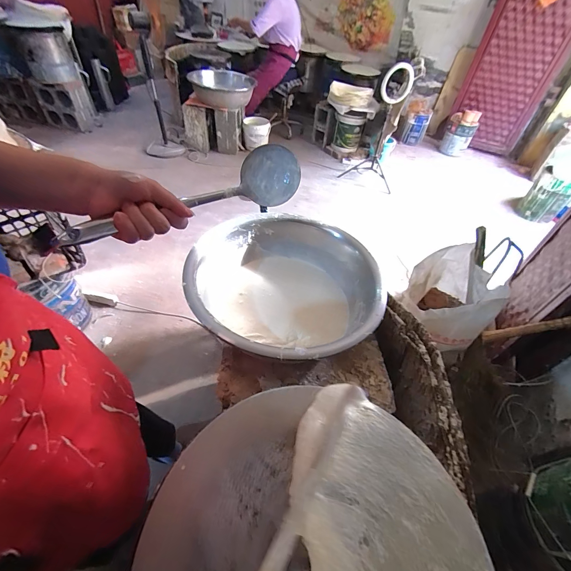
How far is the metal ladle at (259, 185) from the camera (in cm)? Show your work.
Opposite edges: (60, 247), (289, 150)
True size ≈ 34.1 cm
Apparent size = √((289 − 60)² + (247 − 150)²) = 249 px
Focal length ≈ 300 px
Depth = focal length × true size / apparent size = 300 × 34.1 / 249 = 41.1 cm
